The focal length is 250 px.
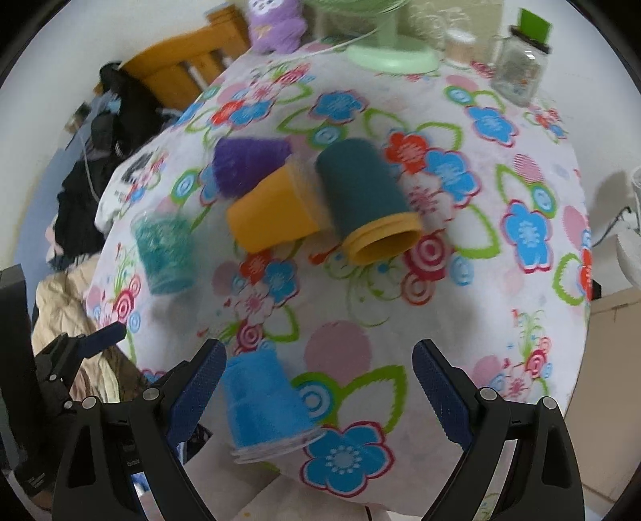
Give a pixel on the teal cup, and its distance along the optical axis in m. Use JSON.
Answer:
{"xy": [164, 252], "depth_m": 0.206}

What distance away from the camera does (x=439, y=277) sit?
20.6 cm

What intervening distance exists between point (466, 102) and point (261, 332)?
1.356ft

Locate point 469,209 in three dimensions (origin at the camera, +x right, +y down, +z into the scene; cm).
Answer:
(15.6, -6.7, 21.5)

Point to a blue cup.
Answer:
[261, 400]

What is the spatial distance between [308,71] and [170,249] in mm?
372

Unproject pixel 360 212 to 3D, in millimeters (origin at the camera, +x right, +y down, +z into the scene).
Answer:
(31, -46, 178)

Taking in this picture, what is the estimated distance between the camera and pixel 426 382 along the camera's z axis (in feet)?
0.318

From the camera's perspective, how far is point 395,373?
0.635ft

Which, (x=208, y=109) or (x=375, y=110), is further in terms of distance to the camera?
(x=208, y=109)

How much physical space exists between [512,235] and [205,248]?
0.341 meters

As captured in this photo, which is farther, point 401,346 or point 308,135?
point 308,135

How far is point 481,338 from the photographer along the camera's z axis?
18.4 cm

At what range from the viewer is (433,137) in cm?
24.4

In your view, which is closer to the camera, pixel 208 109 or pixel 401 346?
pixel 401 346

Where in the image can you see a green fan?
(393, 52)

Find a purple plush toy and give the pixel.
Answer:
(277, 24)

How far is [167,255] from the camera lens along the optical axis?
206 millimetres

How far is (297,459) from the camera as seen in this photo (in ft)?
0.613

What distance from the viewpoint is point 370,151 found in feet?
0.642

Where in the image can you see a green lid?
(535, 27)

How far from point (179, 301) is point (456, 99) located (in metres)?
0.467
